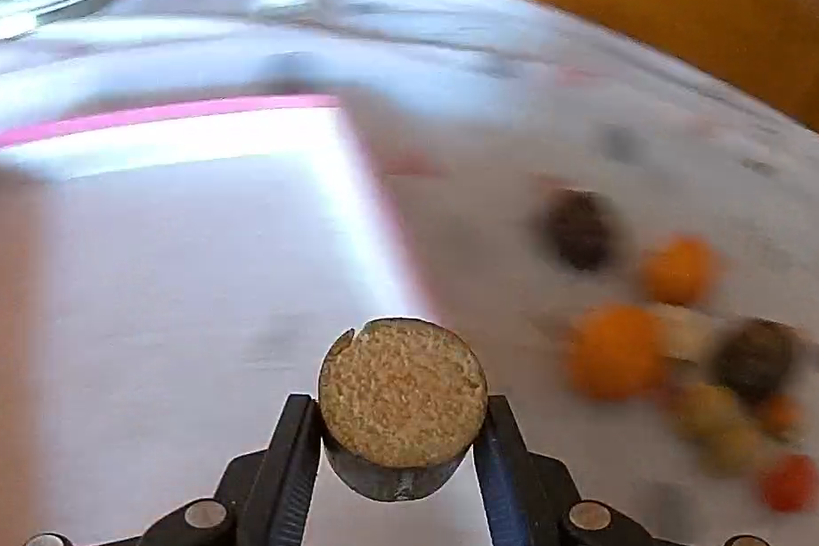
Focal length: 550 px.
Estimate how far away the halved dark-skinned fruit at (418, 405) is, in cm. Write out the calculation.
Actual size ≈ 3.5 cm
Endpoints: (324, 421), (487, 394)
Size in pixels = √((487 - 324)² + (421 - 394)²) = 165 px
Depth = focal length × actual size / size in pixels = 550 × 3.5 / 165 = 11.7 cm
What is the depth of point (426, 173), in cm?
28.7
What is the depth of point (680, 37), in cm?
42.2
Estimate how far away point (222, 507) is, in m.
0.075
